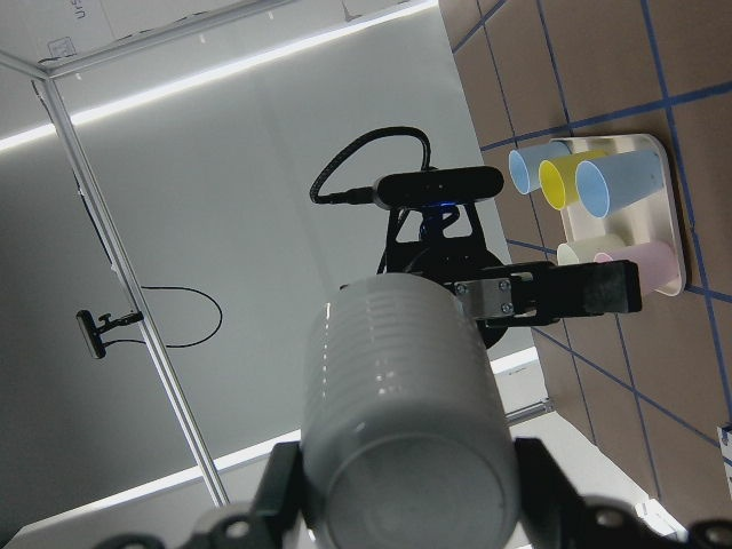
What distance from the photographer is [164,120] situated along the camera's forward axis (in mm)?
2024

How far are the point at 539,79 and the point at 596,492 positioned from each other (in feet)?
3.30

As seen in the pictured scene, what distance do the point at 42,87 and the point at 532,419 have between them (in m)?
1.53

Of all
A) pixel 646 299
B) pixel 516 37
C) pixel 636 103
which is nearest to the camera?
pixel 636 103

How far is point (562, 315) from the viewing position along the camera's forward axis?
28.2 centimetres

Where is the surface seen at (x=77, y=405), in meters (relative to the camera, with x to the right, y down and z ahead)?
(-1.246, 0.560, 2.270)

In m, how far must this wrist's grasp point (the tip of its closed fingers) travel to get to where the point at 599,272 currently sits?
0.16

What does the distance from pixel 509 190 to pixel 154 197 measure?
1.43m

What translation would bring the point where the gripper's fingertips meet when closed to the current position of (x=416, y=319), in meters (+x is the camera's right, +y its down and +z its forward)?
(0.003, -0.044, 0.006)

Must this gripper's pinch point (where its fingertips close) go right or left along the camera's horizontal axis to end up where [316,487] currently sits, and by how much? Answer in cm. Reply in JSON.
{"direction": "left", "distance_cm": 2.5}

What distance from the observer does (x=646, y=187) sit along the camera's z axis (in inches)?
25.80

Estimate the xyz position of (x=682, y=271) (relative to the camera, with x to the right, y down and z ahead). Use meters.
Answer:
(0.403, -0.004, 0.681)

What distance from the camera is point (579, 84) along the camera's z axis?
788 millimetres

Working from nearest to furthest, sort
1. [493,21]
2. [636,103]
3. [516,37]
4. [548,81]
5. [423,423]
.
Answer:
1. [423,423]
2. [636,103]
3. [548,81]
4. [516,37]
5. [493,21]

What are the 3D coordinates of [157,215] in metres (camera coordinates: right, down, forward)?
(-0.824, -0.231, 2.076)

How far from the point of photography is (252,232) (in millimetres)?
2105

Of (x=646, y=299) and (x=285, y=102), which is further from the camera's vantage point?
(x=285, y=102)

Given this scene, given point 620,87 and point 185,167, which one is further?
point 185,167

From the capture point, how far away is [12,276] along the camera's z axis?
2175mm

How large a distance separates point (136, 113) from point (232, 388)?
114.3 cm

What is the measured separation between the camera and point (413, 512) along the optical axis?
0.14 metres

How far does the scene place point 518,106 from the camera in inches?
40.26

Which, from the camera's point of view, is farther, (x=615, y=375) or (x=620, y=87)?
(x=615, y=375)

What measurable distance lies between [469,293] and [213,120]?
1.96m

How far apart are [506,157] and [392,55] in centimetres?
106.1

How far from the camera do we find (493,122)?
117.9 centimetres

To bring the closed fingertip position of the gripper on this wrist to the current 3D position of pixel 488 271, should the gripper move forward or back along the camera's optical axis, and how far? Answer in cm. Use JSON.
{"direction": "forward", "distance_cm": 12.8}
